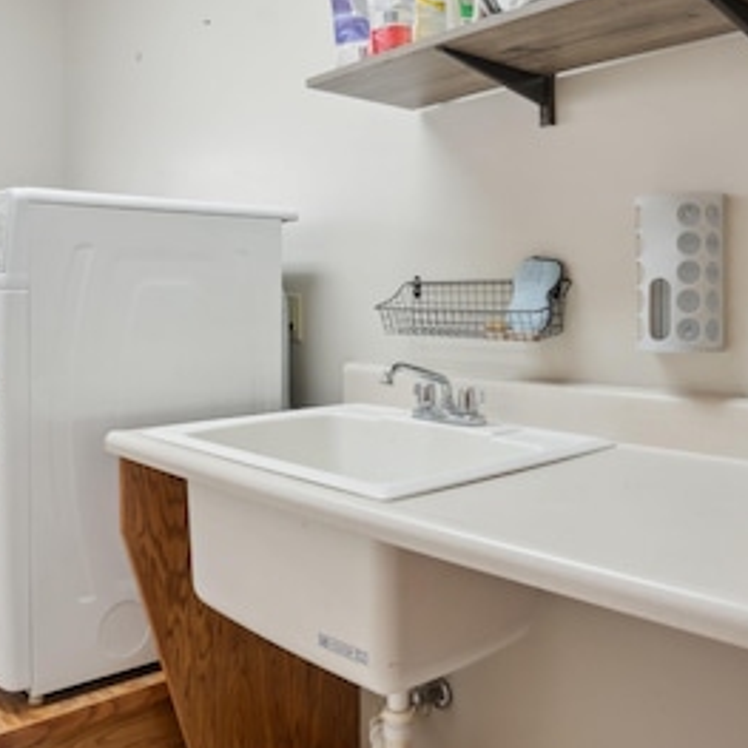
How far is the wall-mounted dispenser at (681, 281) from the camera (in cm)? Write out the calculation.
Opposite edges: (681, 193), (681, 352)
True span ≈ 26.4 cm
Span in pixels = 352 − 193 = 159 px
Focal length ≈ 840 px
Distance from the camera = focal length × true span ÷ span in pixels = 840 × 26.4 ÷ 159 = 139.5 cm
